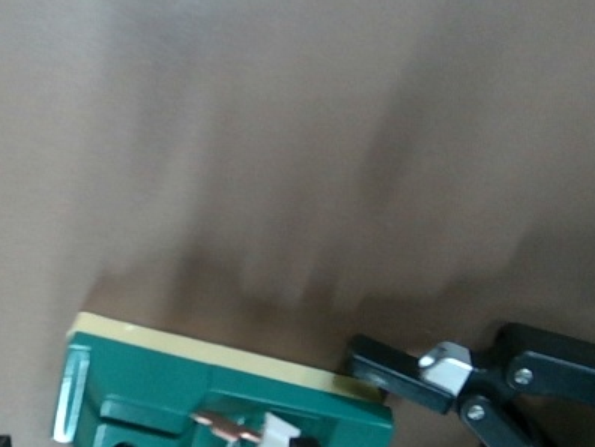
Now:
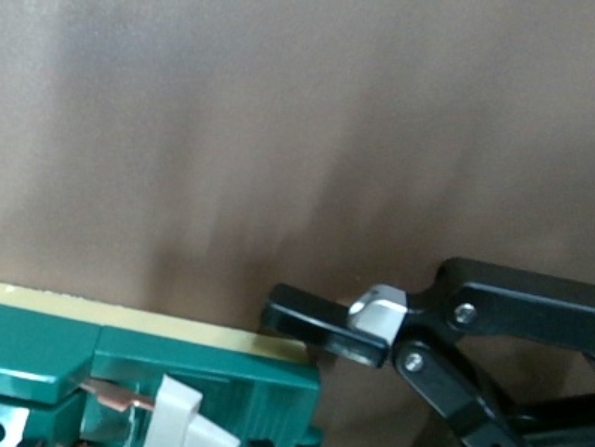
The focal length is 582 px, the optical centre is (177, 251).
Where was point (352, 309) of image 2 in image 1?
[422, 362]
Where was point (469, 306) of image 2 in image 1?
[527, 371]
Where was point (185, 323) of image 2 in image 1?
[276, 363]
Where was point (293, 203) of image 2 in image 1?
[375, 268]
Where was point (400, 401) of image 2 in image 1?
[455, 434]
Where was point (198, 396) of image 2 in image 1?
[296, 432]
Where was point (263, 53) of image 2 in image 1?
[360, 145]
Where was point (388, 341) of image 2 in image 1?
[454, 392]
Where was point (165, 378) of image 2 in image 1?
[269, 415]
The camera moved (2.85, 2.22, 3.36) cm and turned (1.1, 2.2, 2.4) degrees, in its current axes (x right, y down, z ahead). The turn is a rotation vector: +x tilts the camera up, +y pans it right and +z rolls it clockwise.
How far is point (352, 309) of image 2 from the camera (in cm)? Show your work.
Same point in image 1: (422, 362)
Lens distortion: small
Without the rotation = (422, 362) rotated by (-1.1, -2.2, -2.4) degrees = (402, 362)
Disparity in y = 362 - 309 = 53 px
Pixels from centre = 362 - 251 = 111 px
Depth = (focal length × move down - pixels from centre × move ahead) / disparity = (582 × 2.22 - 111 × 3.36) / 53 = (1292.04 - 372.96) / 53 = 919.08 / 53 = 17.3 cm
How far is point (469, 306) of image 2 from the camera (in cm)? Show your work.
Same point in image 1: (527, 371)
Lens distortion: small
Without the rotation = (527, 371) rotated by (-1.1, -2.2, -2.4) degrees = (503, 366)
Disparity in y = 366 - 306 = 60 px
Pixels from centre = 366 - 251 = 115 px
Depth = (focal length × move down - pixels from centre × move ahead) / disparity = (582 × 2.22 - 115 × 3.36) / 60 = (1292.04 - 386.4) / 60 = 905.64 / 60 = 15.1 cm
